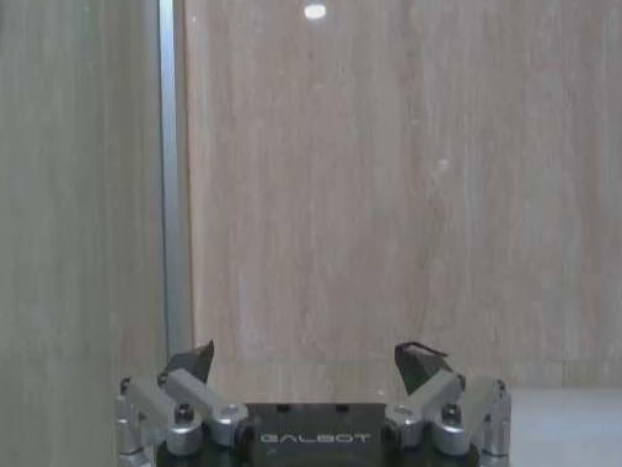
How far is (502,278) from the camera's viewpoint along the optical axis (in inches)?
21.86

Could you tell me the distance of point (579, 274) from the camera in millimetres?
553

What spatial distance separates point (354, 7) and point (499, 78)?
0.21 meters

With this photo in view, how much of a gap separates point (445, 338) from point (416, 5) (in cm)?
35.0

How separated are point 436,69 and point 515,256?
0.722 feet

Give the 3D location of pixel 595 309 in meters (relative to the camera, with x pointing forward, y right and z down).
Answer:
(0.553, 0.384, 0.077)

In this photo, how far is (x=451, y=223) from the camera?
556 mm

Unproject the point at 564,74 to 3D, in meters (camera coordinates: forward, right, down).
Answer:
(0.544, 0.338, -0.160)

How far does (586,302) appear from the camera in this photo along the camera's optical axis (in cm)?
55.3

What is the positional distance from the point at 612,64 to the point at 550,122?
0.310ft

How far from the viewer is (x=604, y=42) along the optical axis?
0.54 m

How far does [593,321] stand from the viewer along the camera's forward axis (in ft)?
1.81

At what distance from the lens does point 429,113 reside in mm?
553

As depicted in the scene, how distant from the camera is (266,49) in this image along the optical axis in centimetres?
55.7

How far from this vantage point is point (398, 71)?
551 mm

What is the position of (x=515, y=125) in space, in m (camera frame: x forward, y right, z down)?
(0.551, 0.277, -0.110)

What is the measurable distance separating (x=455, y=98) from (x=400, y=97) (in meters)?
0.07

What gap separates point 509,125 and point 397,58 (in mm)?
167
